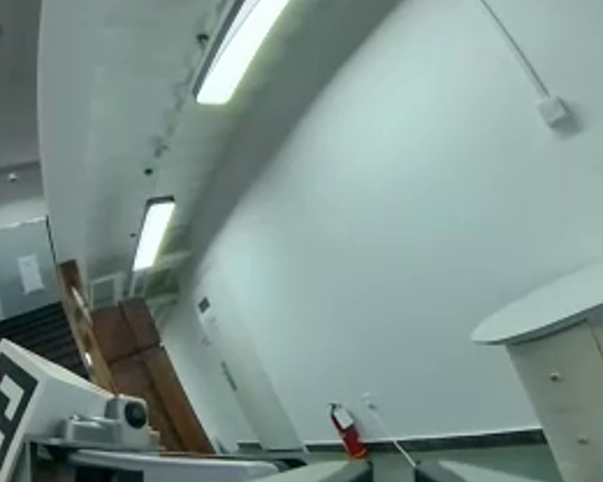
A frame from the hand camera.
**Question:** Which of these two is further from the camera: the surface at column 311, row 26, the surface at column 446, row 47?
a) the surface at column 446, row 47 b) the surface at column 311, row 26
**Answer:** b) the surface at column 311, row 26

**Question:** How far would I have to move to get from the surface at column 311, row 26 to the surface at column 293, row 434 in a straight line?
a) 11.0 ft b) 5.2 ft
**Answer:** a) 11.0 ft

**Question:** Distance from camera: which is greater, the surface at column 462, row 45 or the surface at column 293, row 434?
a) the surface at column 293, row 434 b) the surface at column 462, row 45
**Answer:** a) the surface at column 293, row 434

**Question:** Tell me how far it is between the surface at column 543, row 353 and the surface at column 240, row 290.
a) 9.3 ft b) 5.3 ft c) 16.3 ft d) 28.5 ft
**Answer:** a) 9.3 ft

